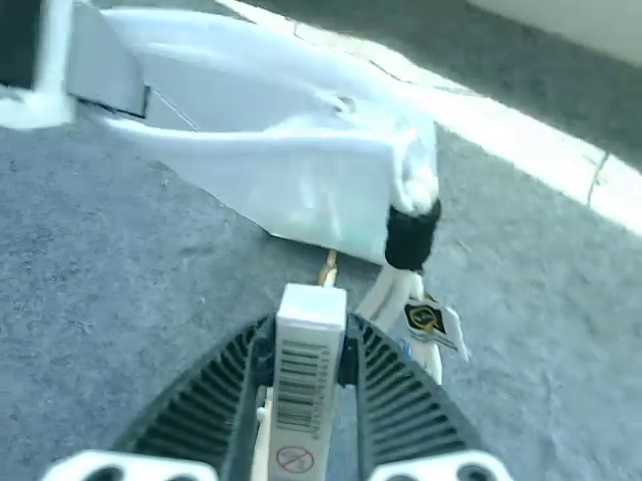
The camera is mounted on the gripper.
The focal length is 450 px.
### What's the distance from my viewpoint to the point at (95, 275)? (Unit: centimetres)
35.1 centimetres

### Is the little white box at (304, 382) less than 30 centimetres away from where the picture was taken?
yes

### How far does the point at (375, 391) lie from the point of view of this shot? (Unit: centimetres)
9.7 centimetres

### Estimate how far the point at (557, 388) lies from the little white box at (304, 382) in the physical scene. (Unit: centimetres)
21.8 centimetres

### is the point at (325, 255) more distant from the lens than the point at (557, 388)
yes

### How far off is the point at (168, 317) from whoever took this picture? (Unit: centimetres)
32.6 centimetres

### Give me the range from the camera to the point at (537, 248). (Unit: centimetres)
31.8 centimetres

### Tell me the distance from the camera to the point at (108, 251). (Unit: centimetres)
36.0 centimetres

